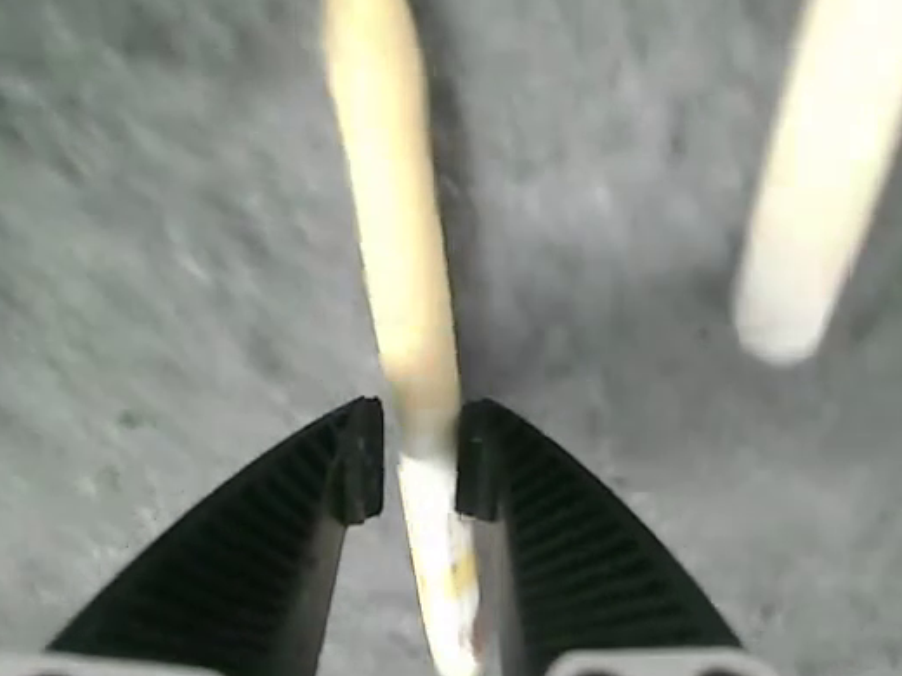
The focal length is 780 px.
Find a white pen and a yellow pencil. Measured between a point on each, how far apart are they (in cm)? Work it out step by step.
White pen: pixel (842, 110), depth ≈ 9.1 cm
Yellow pencil: pixel (391, 214), depth ≈ 10.5 cm
Difference in the image plane ≈ 5.4 cm
Depth difference = 10.5 − 9.1 = 1.4 cm
Distance = √(difference in the image plane² + depth difference²) = √(5.4² + 1.4²) = 5.6 cm
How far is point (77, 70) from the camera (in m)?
0.106
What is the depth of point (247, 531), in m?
0.096
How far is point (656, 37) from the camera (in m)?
0.094
